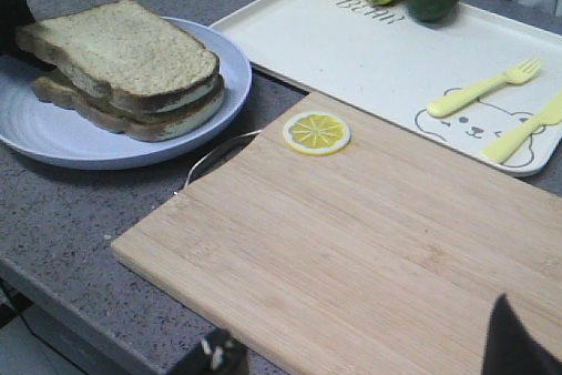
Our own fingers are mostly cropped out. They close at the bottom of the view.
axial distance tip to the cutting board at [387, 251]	25.3 centimeters
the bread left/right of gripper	left
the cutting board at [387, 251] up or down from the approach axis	down
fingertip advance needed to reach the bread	38.6 centimeters
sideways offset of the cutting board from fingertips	right by 2.1 centimeters
